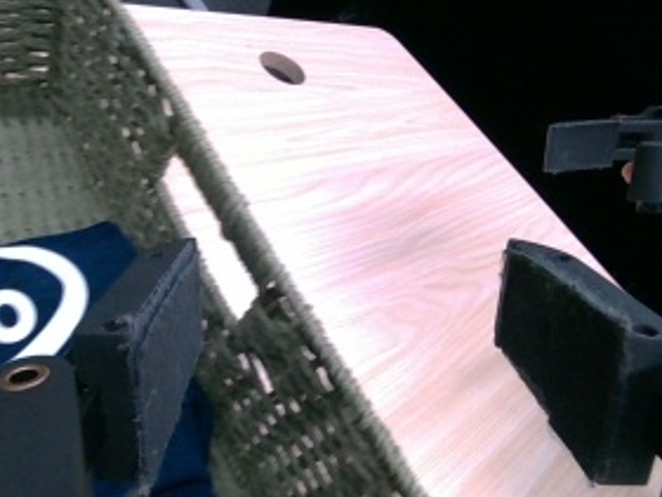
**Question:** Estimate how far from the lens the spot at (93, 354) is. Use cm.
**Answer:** 6.8 cm.

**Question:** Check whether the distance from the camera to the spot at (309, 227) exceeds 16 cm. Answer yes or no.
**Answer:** Yes.

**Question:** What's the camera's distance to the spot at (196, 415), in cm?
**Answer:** 21.6 cm.

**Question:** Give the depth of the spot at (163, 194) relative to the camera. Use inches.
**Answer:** 9.4 in.

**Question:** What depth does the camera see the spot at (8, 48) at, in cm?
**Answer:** 29.4 cm.

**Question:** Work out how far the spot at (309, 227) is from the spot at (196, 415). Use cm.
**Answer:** 19.4 cm.

